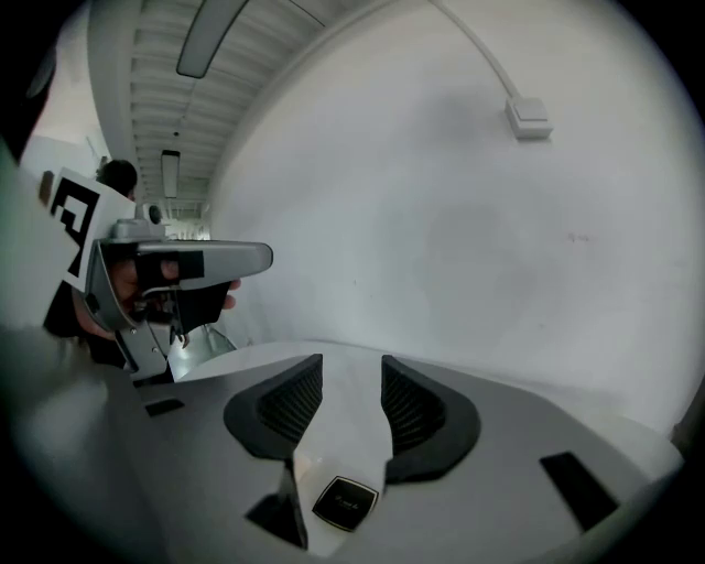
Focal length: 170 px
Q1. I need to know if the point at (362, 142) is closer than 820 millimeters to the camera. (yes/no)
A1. yes

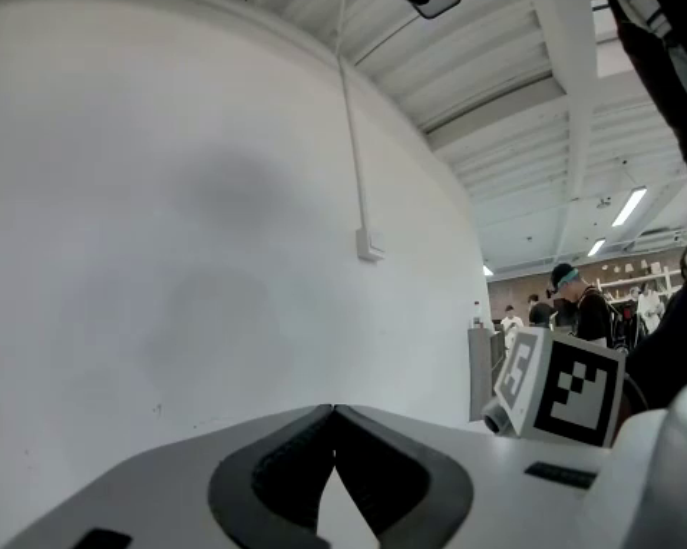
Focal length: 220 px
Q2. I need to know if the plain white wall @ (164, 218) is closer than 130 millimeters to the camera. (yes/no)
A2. no

